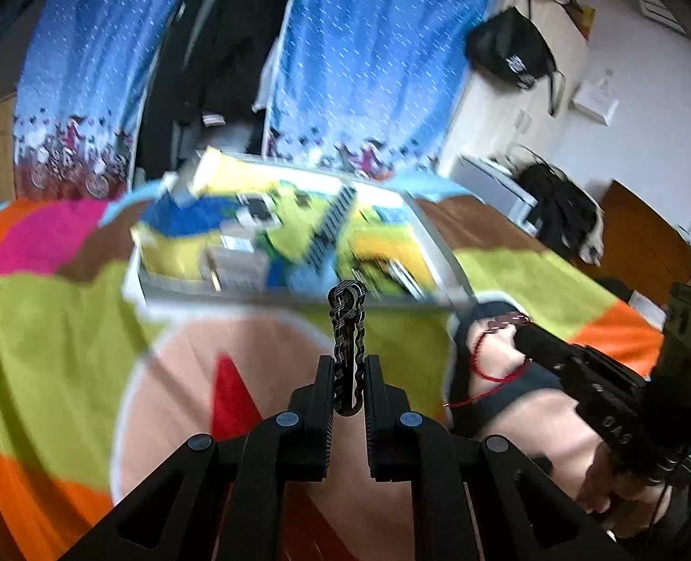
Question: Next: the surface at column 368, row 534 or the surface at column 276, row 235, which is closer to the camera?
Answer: The surface at column 368, row 534.

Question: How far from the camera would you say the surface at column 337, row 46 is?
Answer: 66.7 cm.

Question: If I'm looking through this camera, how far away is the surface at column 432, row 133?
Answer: 89.0 cm.

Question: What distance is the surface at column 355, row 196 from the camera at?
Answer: 22.9 cm.

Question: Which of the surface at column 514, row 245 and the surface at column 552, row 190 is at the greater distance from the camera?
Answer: The surface at column 552, row 190.

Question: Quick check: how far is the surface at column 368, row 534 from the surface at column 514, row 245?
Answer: 57.2 cm.

